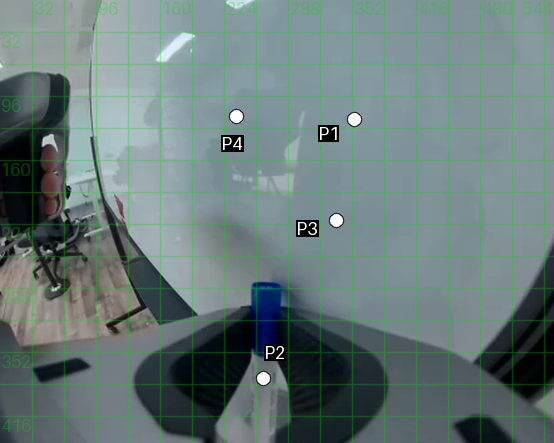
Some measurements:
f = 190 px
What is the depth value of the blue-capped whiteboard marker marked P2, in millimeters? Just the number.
107
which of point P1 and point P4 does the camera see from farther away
point P4
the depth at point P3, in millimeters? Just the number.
82
